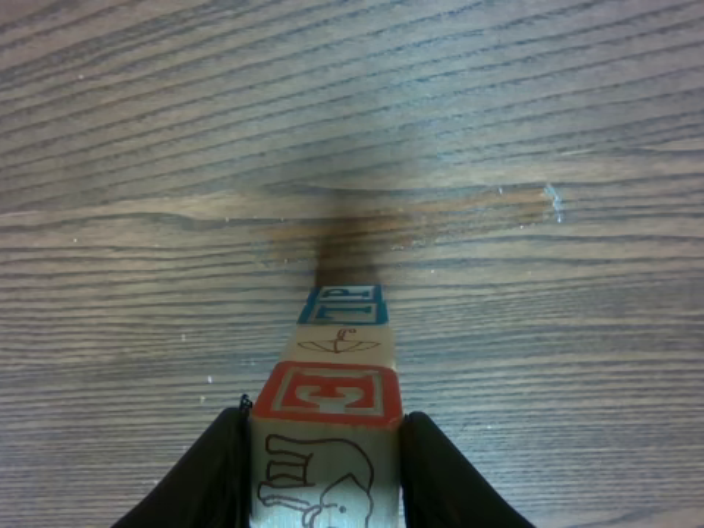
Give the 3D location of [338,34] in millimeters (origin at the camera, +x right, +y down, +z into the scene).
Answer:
(-6, -92, 190)

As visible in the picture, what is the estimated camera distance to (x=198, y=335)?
8.43 inches

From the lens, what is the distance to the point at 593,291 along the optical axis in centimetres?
20.4

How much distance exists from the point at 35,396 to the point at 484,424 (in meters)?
0.212

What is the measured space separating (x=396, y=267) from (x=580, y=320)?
8.2 centimetres

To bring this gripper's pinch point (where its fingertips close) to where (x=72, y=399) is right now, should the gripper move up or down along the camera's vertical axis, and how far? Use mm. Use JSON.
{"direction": "down", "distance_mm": 30}

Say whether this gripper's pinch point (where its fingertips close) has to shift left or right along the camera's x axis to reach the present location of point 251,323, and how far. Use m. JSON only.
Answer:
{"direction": "left", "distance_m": 0.042}

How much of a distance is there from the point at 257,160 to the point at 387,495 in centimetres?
15.1

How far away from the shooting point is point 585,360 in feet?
0.685

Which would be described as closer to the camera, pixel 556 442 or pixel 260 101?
pixel 260 101

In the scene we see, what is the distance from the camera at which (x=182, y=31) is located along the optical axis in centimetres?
19.2

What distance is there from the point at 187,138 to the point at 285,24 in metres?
0.062

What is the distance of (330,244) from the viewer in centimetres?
20.5

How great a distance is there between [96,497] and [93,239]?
0.424ft

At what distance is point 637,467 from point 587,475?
2.2cm

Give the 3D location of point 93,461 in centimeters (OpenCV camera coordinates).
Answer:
(-12.6, 9.6, 22.7)

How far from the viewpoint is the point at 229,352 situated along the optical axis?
0.215 meters

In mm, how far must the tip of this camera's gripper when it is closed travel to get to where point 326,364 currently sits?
20

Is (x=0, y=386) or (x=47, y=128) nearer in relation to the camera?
(x=47, y=128)

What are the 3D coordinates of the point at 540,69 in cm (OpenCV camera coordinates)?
(7.5, -7.7, 19.0)

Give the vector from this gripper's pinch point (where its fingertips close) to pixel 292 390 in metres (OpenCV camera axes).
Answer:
(-0.009, -0.008, 0.002)

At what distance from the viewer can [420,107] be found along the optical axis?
194mm

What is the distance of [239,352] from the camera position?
0.215m

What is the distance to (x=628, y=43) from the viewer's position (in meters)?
0.187
